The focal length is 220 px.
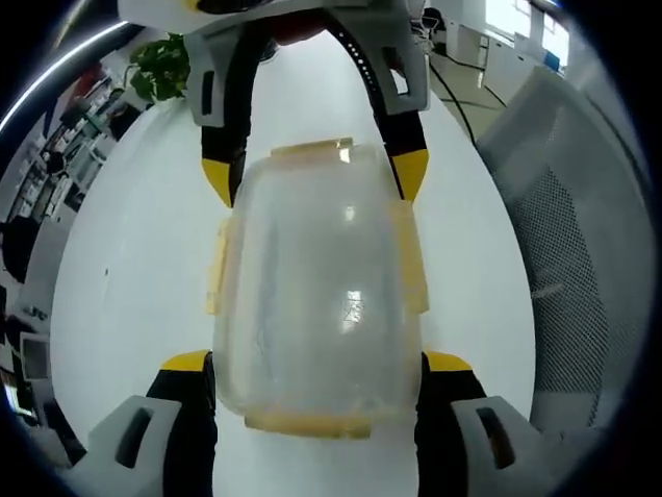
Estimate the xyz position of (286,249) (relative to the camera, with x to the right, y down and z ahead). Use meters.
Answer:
(-0.024, 0.001, 0.121)

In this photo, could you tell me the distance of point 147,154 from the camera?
0.370 meters

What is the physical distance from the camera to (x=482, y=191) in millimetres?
197

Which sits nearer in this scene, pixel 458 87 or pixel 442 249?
pixel 442 249

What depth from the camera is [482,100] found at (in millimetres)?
1451

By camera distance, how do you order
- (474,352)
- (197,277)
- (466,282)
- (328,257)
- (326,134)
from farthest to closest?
1. (326,134)
2. (197,277)
3. (466,282)
4. (474,352)
5. (328,257)

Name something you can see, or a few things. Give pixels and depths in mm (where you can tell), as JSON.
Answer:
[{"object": "clear plastic food container", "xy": [315, 301]}, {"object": "yellow latches", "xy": [412, 259], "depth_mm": 109}, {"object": "white bench", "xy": [124, 259]}]

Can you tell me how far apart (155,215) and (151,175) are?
0.141 metres

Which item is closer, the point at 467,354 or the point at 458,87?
the point at 467,354

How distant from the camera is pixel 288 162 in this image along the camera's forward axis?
5.67 inches

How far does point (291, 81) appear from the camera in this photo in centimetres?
36.5

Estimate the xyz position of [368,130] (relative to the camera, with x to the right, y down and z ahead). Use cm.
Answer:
(5.0, -15.3, 25.6)

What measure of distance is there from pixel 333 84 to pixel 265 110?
0.447 ft

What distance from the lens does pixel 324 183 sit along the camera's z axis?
13.5 cm

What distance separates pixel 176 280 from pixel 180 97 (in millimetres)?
712

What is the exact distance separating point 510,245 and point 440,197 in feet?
0.299

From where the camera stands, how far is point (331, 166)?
0.457ft

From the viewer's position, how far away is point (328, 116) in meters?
0.282
